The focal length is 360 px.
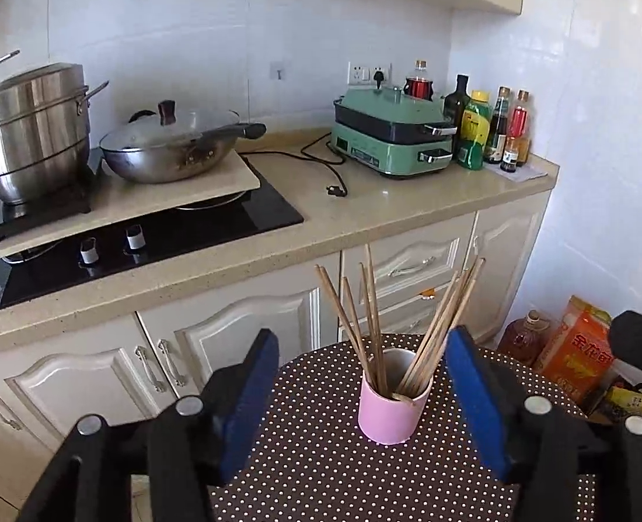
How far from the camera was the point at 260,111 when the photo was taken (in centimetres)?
103.7

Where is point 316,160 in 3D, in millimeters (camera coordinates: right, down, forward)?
(-15, -281, 983)

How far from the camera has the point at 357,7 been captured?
0.96 metres

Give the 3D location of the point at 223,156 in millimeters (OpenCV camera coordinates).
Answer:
(-207, -215, 711)

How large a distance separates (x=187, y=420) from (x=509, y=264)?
4.027 ft

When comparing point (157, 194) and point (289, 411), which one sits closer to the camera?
point (289, 411)

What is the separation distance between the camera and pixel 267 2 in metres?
0.84

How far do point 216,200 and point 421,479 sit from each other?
65.0 centimetres

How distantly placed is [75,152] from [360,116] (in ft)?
2.29

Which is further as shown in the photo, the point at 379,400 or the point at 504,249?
the point at 504,249

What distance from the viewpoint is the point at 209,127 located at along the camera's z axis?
67.2 centimetres

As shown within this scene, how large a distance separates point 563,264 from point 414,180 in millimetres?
644

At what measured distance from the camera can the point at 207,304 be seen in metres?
0.62

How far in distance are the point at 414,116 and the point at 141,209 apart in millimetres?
643

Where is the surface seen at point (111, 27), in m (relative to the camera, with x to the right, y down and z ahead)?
(-0.587, -0.606, 0.690)

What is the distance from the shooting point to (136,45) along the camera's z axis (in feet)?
2.48

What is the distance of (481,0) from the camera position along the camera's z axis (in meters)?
0.80

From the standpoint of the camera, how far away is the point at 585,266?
94.7 cm

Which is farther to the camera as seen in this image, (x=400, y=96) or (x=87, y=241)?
(x=400, y=96)

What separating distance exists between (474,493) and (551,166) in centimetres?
103.6

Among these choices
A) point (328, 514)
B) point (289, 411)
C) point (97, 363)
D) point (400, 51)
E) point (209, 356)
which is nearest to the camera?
point (328, 514)

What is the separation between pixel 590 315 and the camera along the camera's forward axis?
3.073ft

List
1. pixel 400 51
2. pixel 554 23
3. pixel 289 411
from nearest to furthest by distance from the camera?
pixel 289 411, pixel 554 23, pixel 400 51
